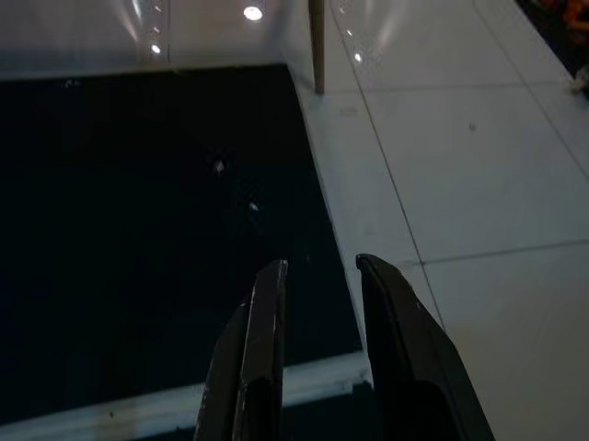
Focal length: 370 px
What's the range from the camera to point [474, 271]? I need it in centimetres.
83.6 centimetres.
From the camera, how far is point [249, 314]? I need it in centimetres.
8.3 centimetres.
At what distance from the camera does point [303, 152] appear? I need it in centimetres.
95.4 centimetres.
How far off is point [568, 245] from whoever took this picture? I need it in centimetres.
88.2 centimetres.
